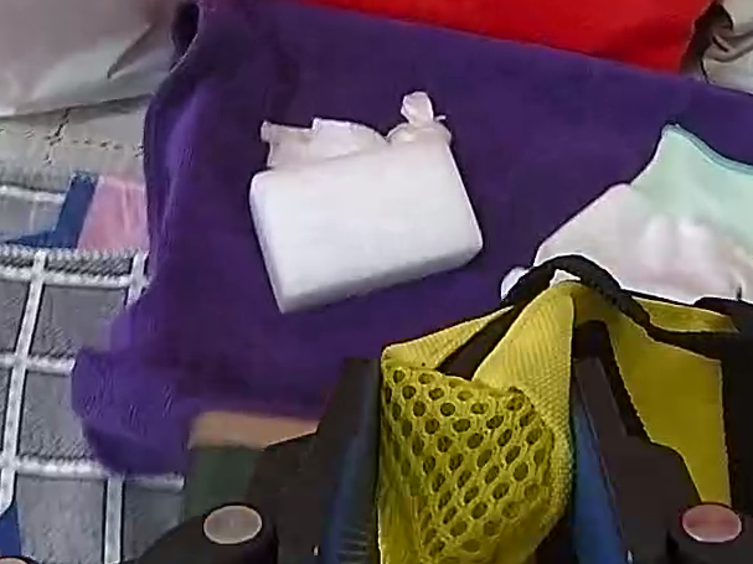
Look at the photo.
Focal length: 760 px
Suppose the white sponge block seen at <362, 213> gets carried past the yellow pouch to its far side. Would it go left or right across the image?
Right
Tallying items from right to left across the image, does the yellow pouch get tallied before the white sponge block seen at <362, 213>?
Yes
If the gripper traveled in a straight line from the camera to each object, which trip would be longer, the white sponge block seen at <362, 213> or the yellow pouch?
The white sponge block
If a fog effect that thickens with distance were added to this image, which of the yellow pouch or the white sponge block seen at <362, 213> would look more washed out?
The white sponge block
